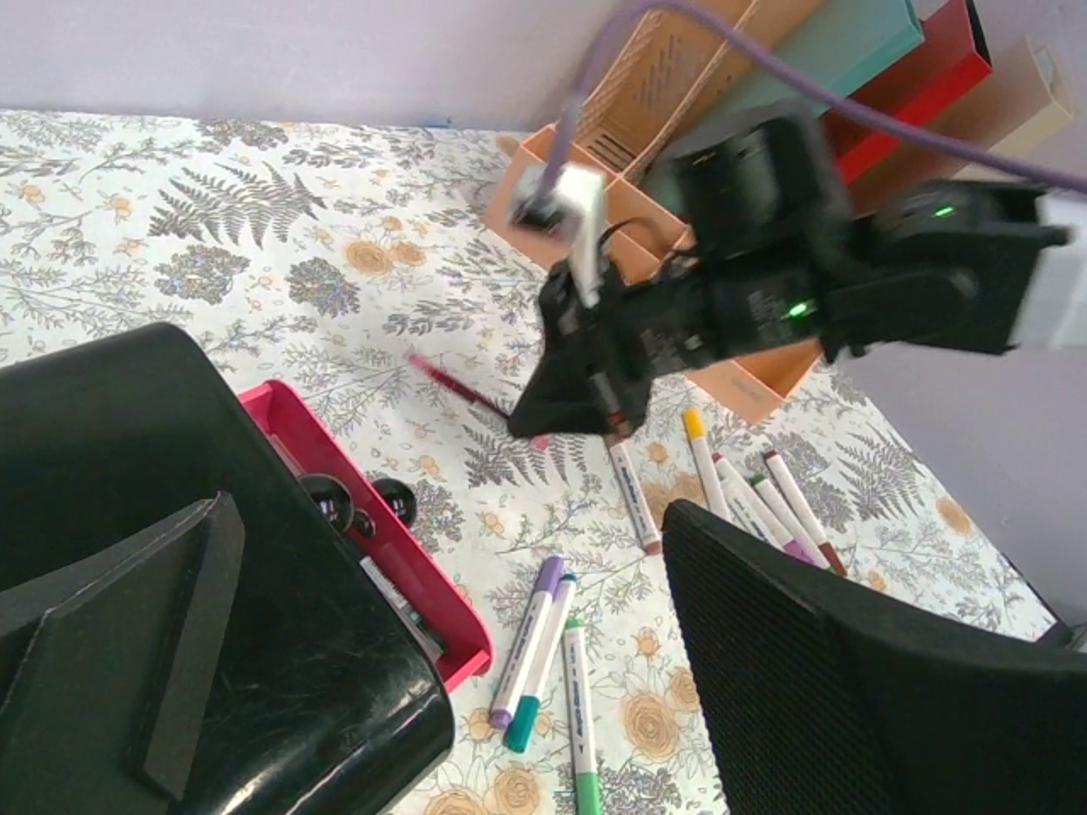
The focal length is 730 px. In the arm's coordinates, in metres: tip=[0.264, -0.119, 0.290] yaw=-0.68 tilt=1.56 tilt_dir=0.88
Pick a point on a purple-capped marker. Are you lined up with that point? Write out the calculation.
Purple-capped marker: pixel (551, 573)
Going straight down, the gripper lands at: (332, 668)
Error right in the picture ≈ 0.176 m
Error up in the picture ≈ 0.147 m
Picture right, in the arm's axes = (cos(yaw), sin(yaw)) = (cos(-0.68), sin(-0.68)) = (0.778, -0.629)
Picture up, in the arm's axes = (-sin(yaw), cos(yaw)) = (0.629, 0.778)
Move = error right · picture right + error up · picture up = 0.176 · (0.778, -0.629) + 0.147 · (0.629, 0.778) = (0.229, 0.004) m
New position = tip + move = (0.264, -0.119) + (0.229, 0.004) = (0.493, -0.115) m
Length of the move = √(0.229² + 0.004²) = 0.229 m
Lined up (within 0.02 m)? 0.229 ≥ 0.02, so no
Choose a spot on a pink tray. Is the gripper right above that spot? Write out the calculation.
Pink tray: pixel (286, 420)
Going straight down, the gripper lands at: (332, 668)
Error right in the picture ≈ -0.020 m
Error up in the picture ≈ 0.154 m
Picture right, in the arm's axes = (cos(yaw), sin(yaw)) = (cos(-0.68), sin(-0.68)) = (0.778, -0.629)
Picture up, in the arm's axes = (-sin(yaw), cos(yaw)) = (0.629, 0.778)
Move = error right · picture right + error up · picture up = -0.020 · (0.778, -0.629) + 0.154 · (0.629, 0.778) = (0.081, 0.132) m
New position = tip + move = (0.264, -0.119) + (0.081, 0.132) = (0.345, 0.013) m
Length of the move = √(0.081² + 0.132²) = 0.155 m
Lined up (within 0.02 m)? 0.155 ≥ 0.02, so no
